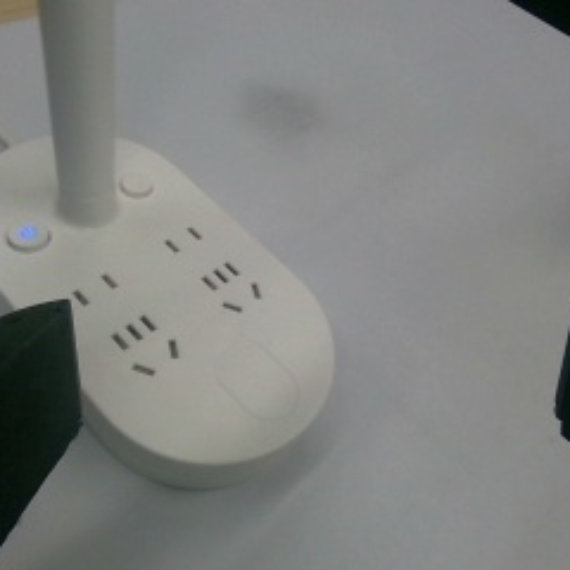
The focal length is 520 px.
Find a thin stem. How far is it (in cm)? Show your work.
Location: (79, 108)
Opposite edges: (52, 113), (113, 111)
Size in pixels = √((113 − 52)² + (113 − 111)²) = 61 px
Actual size ≈ 2.1 cm
Depth = focal length × actual size / size in pixels = 520 × 2.1 / 61 = 17.9 cm
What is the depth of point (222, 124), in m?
0.321
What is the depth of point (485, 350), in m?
0.263
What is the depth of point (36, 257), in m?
0.200
